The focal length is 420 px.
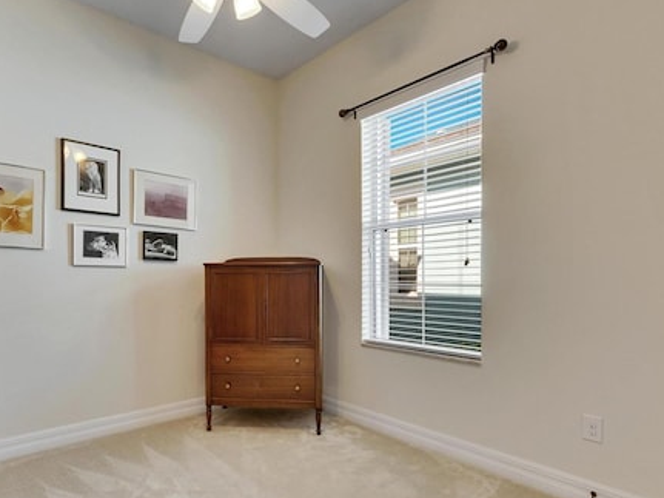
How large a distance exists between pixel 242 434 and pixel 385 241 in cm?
161

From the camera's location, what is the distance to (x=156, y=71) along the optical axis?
9.71 ft

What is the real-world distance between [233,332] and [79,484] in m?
1.22

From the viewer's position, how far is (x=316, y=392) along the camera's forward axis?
110 inches

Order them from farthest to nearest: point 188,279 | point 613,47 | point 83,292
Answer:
1. point 188,279
2. point 83,292
3. point 613,47

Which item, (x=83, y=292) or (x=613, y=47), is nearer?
(x=613, y=47)

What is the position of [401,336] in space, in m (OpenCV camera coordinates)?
(0.44, 0.59, 2.88)

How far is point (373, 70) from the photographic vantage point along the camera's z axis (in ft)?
10.00

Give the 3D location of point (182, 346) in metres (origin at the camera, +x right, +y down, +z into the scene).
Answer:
(-1.12, 0.72, 3.00)

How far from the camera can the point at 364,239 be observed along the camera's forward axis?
308 cm

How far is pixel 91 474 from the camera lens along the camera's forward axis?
1994 mm

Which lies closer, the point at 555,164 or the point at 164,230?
the point at 555,164

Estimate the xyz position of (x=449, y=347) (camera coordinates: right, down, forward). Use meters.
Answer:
(0.68, 0.59, 2.61)

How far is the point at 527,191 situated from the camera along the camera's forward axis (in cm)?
232

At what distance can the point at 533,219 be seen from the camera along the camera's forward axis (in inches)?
90.2

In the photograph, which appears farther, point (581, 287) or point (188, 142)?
point (188, 142)

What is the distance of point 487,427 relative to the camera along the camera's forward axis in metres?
2.37

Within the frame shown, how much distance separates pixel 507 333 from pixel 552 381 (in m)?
0.29

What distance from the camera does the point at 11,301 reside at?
7.26 feet

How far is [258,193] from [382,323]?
4.95 feet

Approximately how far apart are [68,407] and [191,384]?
0.85m

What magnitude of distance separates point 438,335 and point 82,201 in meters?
2.38

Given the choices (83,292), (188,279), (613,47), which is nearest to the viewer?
(613,47)
